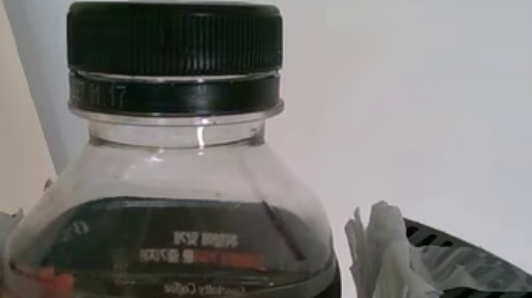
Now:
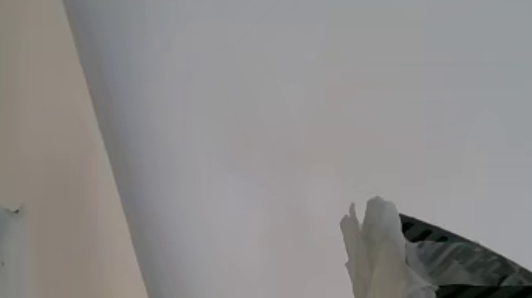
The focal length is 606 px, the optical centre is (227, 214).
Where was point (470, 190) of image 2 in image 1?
[403, 4]
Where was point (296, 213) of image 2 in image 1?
hidden
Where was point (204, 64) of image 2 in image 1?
out of view
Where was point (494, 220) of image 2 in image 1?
[423, 42]
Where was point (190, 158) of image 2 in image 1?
out of view
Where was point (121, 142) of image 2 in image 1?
out of view
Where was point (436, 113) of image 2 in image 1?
out of view
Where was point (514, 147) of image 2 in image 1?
out of view
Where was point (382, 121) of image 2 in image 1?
out of view
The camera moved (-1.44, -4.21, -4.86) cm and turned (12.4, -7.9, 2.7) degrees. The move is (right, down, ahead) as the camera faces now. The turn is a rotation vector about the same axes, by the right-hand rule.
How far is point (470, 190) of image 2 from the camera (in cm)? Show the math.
In image 1: (403, 4)
Lens distortion: small
Without the rotation = (403, 4) rotated by (-12.4, 7.9, -2.7) degrees = (479, 126)
Shift in y = 126 - 190 = -64 px
Pixels from centre = 126 - 214 = -88 px
Depth = (focal length * move down - pixels from centre * move ahead) / shift = (606 * (-4.21) - (-88) * (-4.86)) / (-64) = (-2551.26 - 427.68) / (-64) = -2978.94 / (-64) = 46.5 cm
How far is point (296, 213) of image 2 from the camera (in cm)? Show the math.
In image 1: hidden, so can't triangulate
Depth ≈ 54.3 cm
